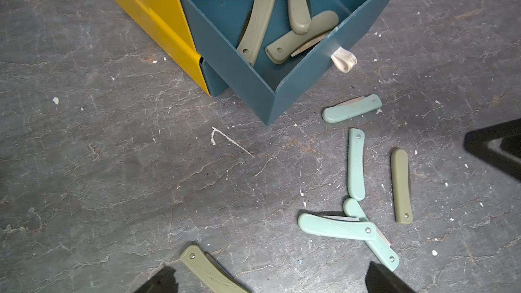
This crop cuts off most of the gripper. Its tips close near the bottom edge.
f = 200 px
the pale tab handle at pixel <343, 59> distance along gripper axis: 14.9 centimeters
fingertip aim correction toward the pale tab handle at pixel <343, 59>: 6.7 centimeters right / 8.8 centimeters up
